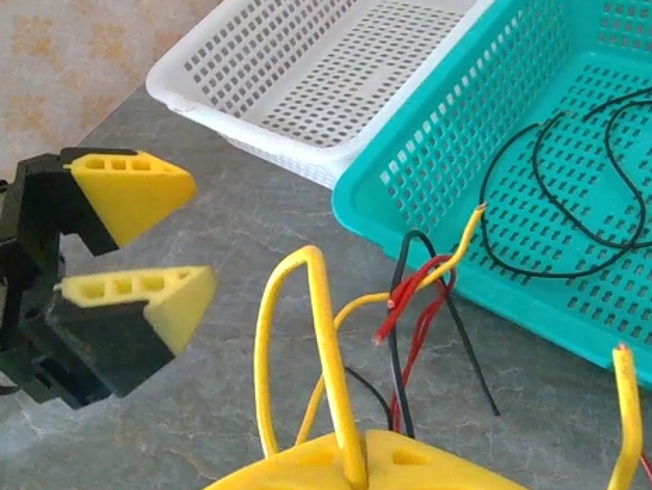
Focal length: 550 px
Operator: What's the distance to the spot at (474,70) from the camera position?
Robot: 41.5 centimetres
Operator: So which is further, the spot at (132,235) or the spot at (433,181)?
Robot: the spot at (433,181)
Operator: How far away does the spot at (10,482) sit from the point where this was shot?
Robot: 44.8 centimetres
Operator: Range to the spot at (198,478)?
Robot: 39.6 centimetres
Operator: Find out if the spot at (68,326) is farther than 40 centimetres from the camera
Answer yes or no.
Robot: no
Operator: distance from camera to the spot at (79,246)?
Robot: 58.5 centimetres
